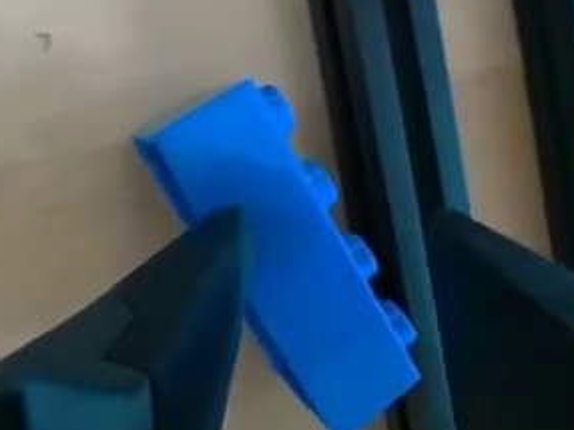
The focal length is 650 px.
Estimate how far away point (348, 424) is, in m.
0.119
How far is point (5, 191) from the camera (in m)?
0.121
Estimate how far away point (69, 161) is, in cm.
12.5
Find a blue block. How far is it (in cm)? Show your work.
Pixel: (332, 334)
Edge pixels: (200, 107), (388, 407)
Apparent size = sqrt((388 - 200)^2 + (407 - 107)^2) = 354 px
Actual size: about 6.5 cm
Depth = focal length * actual size / apparent size = 650 * 6.5 / 354 = 11.9 cm
